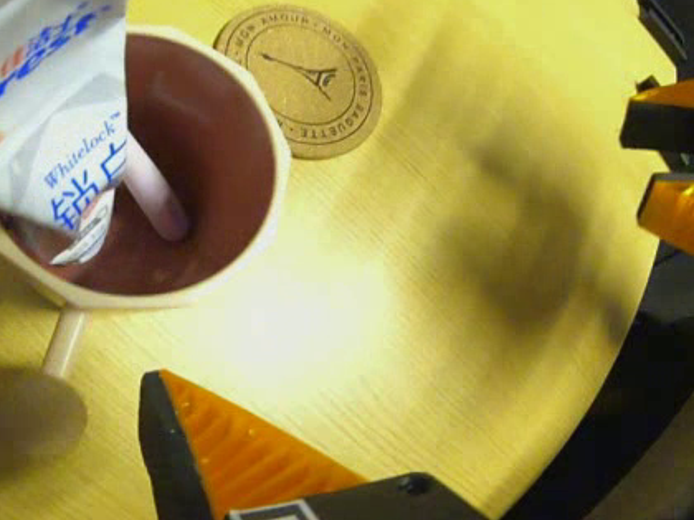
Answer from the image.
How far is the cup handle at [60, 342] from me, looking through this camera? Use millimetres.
Looking through the camera, the cup handle at [60, 342] is about 173 millimetres away.
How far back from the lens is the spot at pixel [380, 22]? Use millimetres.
Along the camera's viewing axis, the spot at pixel [380, 22] is 287 millimetres out.
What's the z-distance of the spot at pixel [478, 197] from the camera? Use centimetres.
The spot at pixel [478, 197] has a depth from the camera of 29.6 centimetres.
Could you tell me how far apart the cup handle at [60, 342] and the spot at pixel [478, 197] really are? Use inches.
As the crow flies, the cup handle at [60, 342] to the spot at pixel [478, 197] is 9.0 inches.
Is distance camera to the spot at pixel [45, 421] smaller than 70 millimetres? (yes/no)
no
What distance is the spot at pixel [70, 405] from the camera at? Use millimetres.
Measured from the camera, the spot at pixel [70, 405] is 176 millimetres away.
